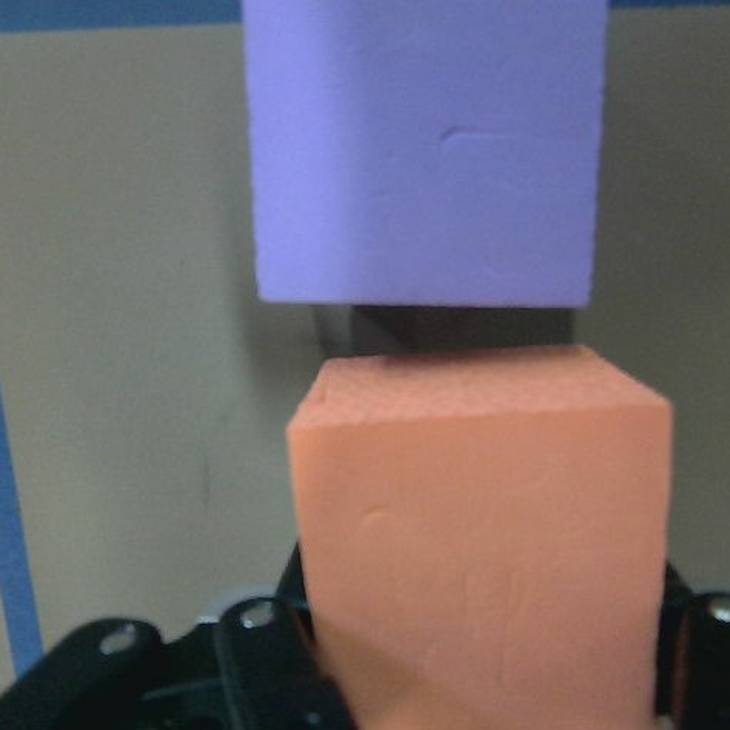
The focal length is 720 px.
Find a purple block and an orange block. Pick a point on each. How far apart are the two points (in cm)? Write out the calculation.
Purple block: at (422, 154), depth ≈ 12.2 cm
Orange block: at (482, 525), depth ≈ 11.4 cm
Difference in the image plane ≈ 6.2 cm
Depth difference = 12.2 − 11.4 = 0.8 cm
Distance = √(difference in the image plane² + depth difference²) = √(6.2² + 0.8²) = 6.3 cm
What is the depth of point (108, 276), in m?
0.189
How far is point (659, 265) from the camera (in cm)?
19.0
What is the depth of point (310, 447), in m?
0.110
